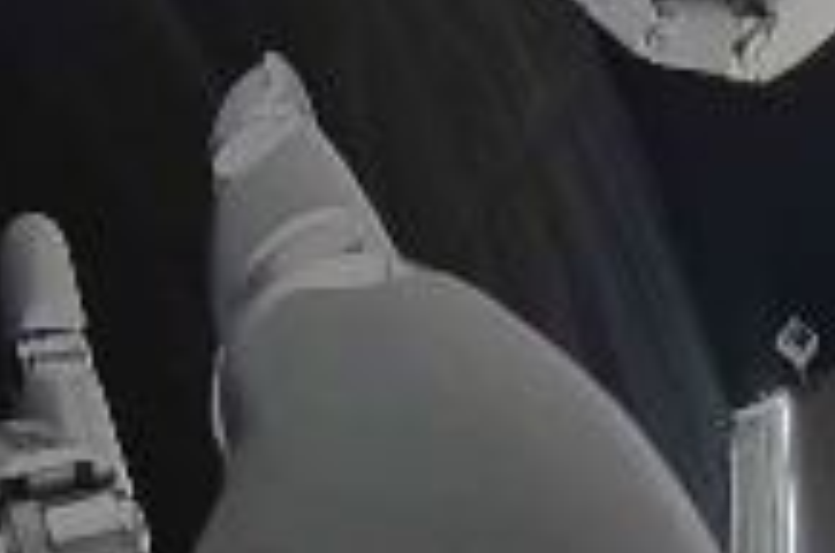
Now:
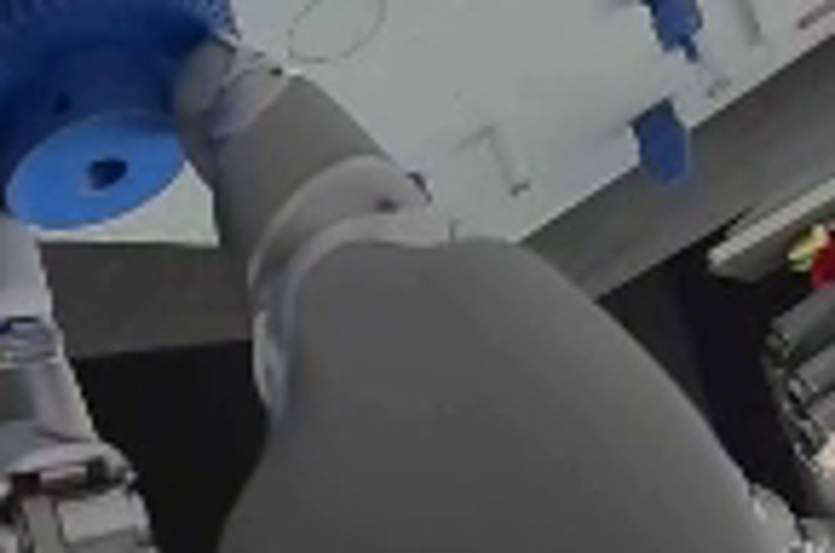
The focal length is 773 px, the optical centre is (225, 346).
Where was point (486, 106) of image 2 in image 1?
out of view
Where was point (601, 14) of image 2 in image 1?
out of view
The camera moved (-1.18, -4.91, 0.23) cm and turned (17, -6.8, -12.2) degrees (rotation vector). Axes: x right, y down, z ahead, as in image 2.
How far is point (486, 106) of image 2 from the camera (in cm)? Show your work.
In image 1: out of view, so can't triangulate
Depth ≈ 21.9 cm
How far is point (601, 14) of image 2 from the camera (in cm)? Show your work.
In image 1: out of view, so can't triangulate
Depth ≈ 18.9 cm
